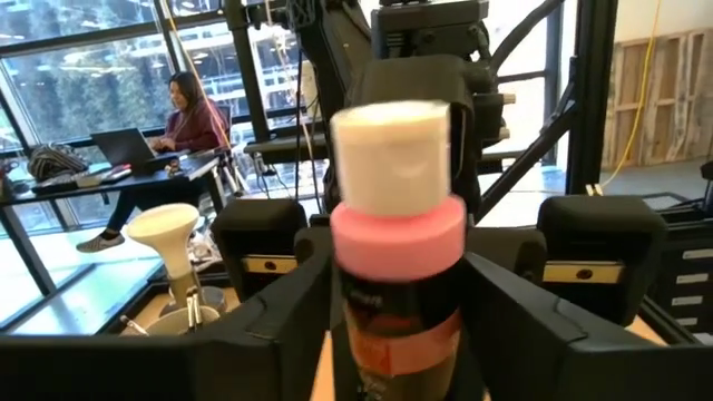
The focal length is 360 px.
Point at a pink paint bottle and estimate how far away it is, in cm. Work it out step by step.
Location: (397, 218)
Edge pixels: (335, 251), (462, 251)
Apparent span = 462 - 335 = 127 px
Actual span ≈ 3.2 cm
Depth = focal length × actual span / apparent span = 360 × 3.2 / 127 = 9.1 cm
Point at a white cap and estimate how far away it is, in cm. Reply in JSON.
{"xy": [390, 135], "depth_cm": 7.6}
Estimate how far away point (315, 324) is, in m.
0.084
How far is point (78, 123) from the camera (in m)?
3.224
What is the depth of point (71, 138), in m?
3.269
